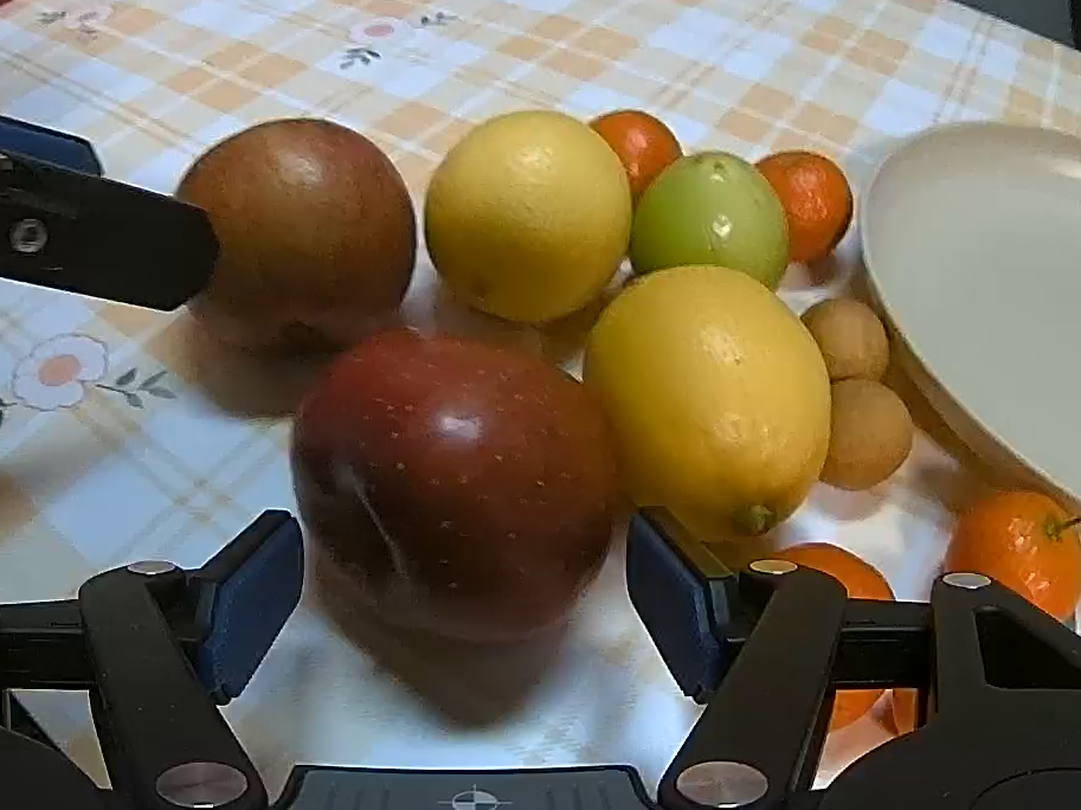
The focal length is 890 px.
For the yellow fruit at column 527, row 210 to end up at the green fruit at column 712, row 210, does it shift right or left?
Right
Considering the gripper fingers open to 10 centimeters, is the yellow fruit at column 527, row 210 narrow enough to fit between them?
Yes
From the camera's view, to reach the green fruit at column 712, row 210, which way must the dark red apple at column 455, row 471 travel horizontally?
Right
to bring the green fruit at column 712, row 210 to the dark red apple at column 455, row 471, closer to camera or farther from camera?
Closer
